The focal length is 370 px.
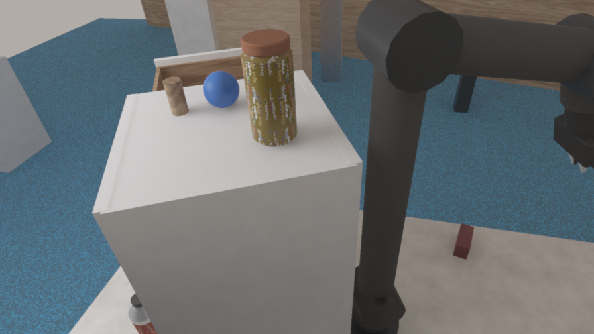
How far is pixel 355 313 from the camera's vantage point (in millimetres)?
810

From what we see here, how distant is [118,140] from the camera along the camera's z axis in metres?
0.53

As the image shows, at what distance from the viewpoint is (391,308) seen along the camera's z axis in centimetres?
70.0

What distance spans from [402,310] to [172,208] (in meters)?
0.51

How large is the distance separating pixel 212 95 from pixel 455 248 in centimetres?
73.6

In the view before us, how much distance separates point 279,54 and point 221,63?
0.48 meters

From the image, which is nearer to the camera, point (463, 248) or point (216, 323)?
point (216, 323)

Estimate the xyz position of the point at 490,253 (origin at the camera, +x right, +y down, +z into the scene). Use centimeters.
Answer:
(50.7, 22.6, 96.3)

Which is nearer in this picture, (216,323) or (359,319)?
(216,323)

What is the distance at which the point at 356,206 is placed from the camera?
50.0cm

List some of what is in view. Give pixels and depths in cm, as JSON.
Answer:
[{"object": "ball", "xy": [221, 89], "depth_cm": 55.0}, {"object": "cylinder", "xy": [176, 96], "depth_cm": 55.4}, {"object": "jar", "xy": [270, 86], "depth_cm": 43.4}, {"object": "block", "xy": [463, 241], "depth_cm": 94.4}]

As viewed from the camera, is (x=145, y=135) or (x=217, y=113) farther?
(x=217, y=113)

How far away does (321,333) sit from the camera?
0.67m

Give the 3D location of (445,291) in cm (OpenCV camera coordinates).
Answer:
(35.5, 29.8, 88.2)

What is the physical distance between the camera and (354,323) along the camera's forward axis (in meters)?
0.79

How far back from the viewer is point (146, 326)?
30.59 inches

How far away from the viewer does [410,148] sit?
49.2 cm

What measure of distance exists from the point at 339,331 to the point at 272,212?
1.133 ft
